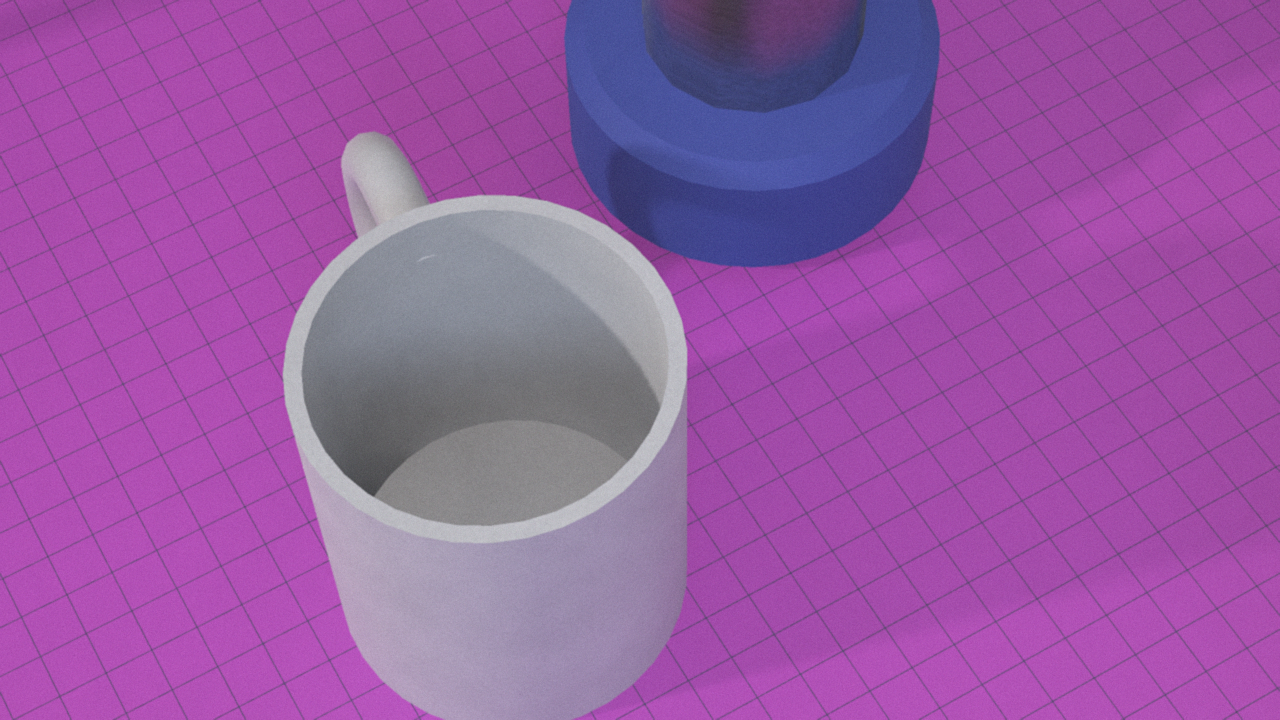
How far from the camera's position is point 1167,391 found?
48.5cm

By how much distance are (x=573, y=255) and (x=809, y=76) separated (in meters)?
0.075

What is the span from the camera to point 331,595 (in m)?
0.466

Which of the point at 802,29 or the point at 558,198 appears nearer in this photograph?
the point at 802,29

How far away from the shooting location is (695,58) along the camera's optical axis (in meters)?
0.470

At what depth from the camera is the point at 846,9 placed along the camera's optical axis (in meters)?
0.464

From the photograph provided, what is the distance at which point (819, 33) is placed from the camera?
46.3 cm

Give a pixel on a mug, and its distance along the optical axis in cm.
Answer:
(492, 425), 47.9 cm

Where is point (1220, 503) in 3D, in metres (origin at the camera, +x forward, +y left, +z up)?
(0.473, -0.111, -0.027)

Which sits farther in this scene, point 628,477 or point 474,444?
point 474,444

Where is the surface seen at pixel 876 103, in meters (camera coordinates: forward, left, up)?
(0.479, -0.046, 0.050)

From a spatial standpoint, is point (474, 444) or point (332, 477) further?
point (474, 444)

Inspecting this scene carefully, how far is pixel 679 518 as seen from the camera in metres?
0.429

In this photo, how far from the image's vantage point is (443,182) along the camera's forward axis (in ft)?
1.685

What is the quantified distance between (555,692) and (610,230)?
0.279 feet

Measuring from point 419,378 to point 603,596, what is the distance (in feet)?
0.213

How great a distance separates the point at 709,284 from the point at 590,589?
0.350 feet

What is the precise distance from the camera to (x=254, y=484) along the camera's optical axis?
0.478 meters
